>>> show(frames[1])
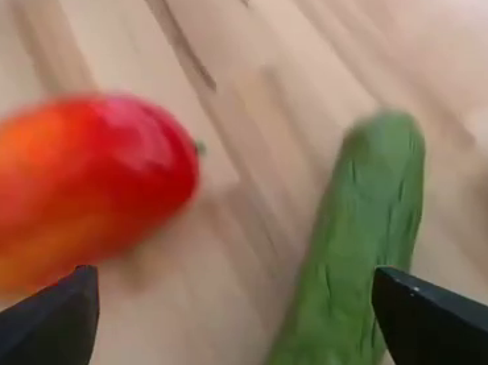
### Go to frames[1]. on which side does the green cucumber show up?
right

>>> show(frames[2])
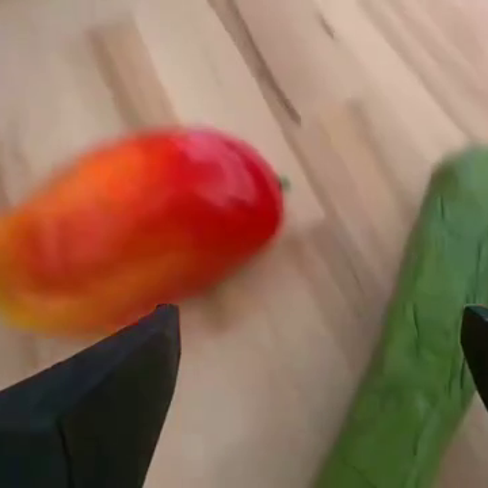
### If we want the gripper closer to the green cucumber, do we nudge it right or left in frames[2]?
right

